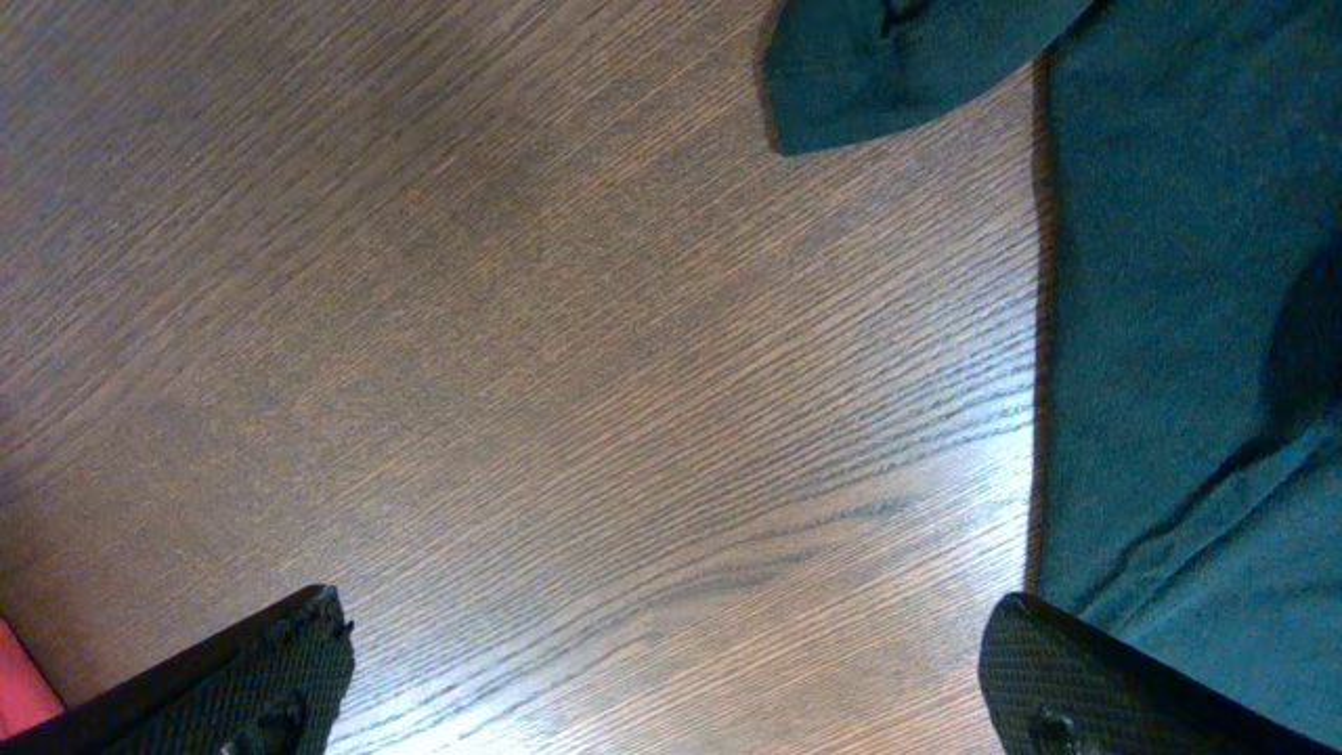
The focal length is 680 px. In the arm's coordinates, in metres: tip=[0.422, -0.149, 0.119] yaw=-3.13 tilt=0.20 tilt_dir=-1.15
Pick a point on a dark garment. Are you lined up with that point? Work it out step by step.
Dark garment: at (1189, 558)
Where the gripper would land: (698, 390)
Error right in the picture ≈ 0.158 m
Error up in the picture ≈ -0.051 m
Picture right, in the arm's axes = (cos(yaw), sin(yaw)) = (cos(-3.13), sin(-3.13)) = (-1.000, -0.012)
Picture up, in the arm's axes = (-sin(yaw), cos(yaw)) = (0.012, -1.000)
Move = error right · picture right + error up · picture up = 0.158 · (-1.000, -0.012) + (-0.051) · (0.012, -1.000) = (-0.159, 0.049) m
New position = tip + move = (0.422, -0.149) + (-0.159, 0.049) = (0.263, -0.100) m
Distance to move = √((-0.159)² + 0.049²) = 0.166 m
Lined up (within 0.02 m)? 0.166 ≥ 0.02, so no
